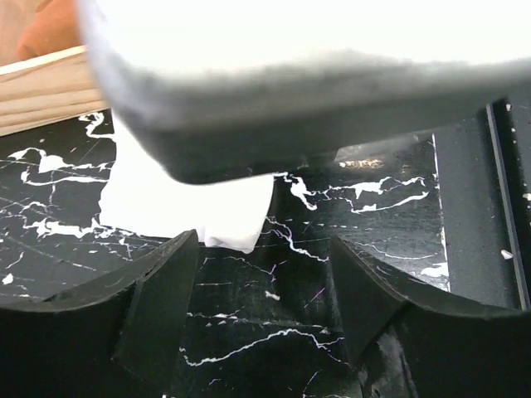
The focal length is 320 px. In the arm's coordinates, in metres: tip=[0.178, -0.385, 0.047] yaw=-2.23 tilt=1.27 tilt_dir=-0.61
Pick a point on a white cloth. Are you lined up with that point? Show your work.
White cloth: pixel (143, 202)
Going straight down, the gripper lands at: (272, 260)
Error right in the picture ≈ -0.082 m
Error up in the picture ≈ 0.038 m
Picture right, in the arm's axes = (cos(yaw), sin(yaw)) = (cos(-2.23), sin(-2.23)) = (-0.612, -0.790)
Picture up, in the arm's axes = (-sin(yaw), cos(yaw)) = (0.790, -0.612)
Move = error right × picture right + error up × picture up = -0.082 × (-0.612, -0.790) + 0.038 × (0.790, -0.612) = (0.080, 0.042) m
Target = tip + move = (0.178, -0.385) + (0.080, 0.042) = (0.258, -0.343) m
Length of the move = √(0.080² + 0.042²) = 0.090 m
Lined up (within 0.02 m)? 0.090 ≥ 0.02, so no
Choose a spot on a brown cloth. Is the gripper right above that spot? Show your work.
Brown cloth: pixel (52, 32)
Going straight down, the gripper lands at: (272, 260)
Error right in the picture ≈ -0.127 m
Error up in the picture ≈ 0.128 m
Picture right, in the arm's axes = (cos(yaw), sin(yaw)) = (cos(-2.23), sin(-2.23)) = (-0.612, -0.790)
Picture up, in the arm's axes = (-sin(yaw), cos(yaw)) = (0.790, -0.612)
Move = error right × picture right + error up × picture up = -0.127 × (-0.612, -0.790) + 0.128 × (0.790, -0.612) = (0.179, 0.022) m
Target = tip + move = (0.178, -0.385) + (0.179, 0.022) = (0.357, -0.363) m
Length of the move = √(0.179² + 0.022²) = 0.180 m
Lined up (within 0.02 m)? 0.180 ≥ 0.02, so no
